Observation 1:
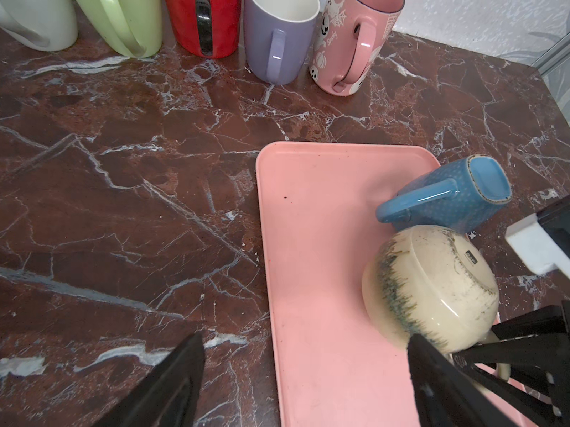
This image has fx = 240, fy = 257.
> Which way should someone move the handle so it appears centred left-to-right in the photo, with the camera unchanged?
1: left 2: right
1
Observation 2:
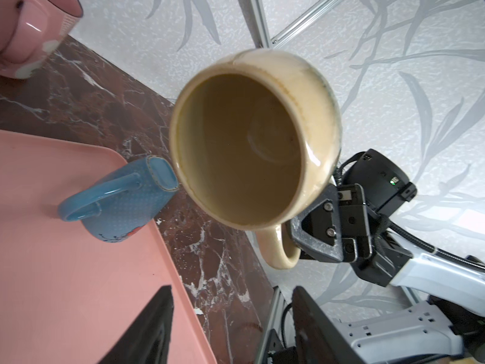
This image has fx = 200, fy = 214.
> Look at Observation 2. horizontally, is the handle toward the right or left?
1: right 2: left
2
